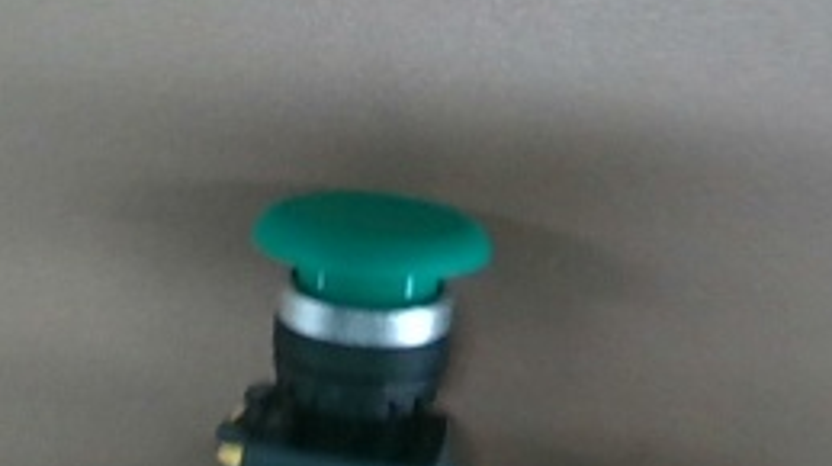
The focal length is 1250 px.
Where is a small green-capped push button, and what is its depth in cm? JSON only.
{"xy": [361, 249], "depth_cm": 19.8}
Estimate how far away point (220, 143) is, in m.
0.22
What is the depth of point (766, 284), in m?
0.22
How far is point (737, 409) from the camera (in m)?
0.23
